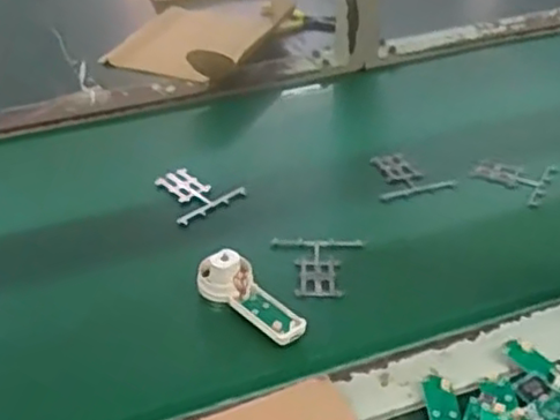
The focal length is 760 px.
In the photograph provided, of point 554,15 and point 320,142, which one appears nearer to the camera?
point 320,142

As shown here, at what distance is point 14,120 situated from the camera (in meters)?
0.732

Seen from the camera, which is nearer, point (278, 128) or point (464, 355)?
point (464, 355)

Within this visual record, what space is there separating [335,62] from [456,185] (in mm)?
246

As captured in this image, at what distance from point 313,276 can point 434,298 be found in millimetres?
89

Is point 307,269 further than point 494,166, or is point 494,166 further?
point 494,166

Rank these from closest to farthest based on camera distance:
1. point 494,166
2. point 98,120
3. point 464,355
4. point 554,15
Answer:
point 464,355 → point 494,166 → point 98,120 → point 554,15

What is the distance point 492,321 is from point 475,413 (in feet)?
0.329

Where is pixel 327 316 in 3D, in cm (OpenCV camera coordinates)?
(3.3, 7.6, 54.0)

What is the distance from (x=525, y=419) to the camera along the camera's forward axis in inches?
17.01

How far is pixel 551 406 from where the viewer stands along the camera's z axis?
0.445 metres

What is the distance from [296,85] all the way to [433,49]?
17.4 cm

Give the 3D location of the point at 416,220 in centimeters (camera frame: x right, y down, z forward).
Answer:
(11.2, 0.9, 63.1)

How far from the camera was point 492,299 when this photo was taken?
554mm

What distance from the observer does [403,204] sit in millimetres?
647

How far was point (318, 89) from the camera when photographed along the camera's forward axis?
846mm

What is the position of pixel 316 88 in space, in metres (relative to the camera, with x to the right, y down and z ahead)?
(0.041, -0.135, 0.847)

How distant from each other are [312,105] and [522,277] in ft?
1.123

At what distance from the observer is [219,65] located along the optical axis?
0.793 meters

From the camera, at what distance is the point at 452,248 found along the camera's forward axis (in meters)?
0.603

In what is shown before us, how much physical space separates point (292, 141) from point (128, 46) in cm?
22.6

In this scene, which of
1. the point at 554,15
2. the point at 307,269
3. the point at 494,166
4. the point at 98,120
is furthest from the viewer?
the point at 554,15

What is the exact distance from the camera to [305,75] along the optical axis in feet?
2.766
